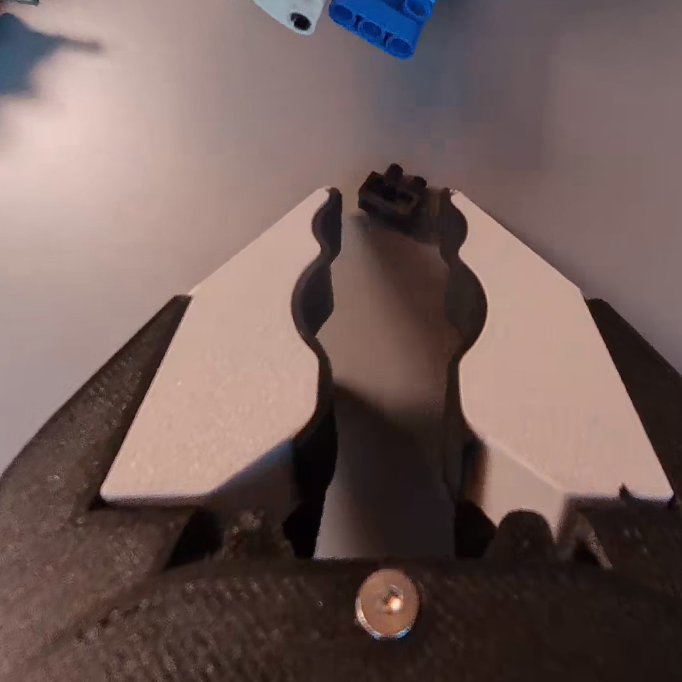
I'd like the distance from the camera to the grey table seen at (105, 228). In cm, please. 16.8 cm
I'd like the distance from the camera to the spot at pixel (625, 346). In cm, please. 8.2 cm
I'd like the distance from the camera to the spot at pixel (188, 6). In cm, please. 16.7 cm
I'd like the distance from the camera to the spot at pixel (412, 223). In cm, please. 15.2 cm
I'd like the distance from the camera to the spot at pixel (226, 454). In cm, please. 7.3 cm
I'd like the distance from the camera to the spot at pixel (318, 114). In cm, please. 15.8 cm
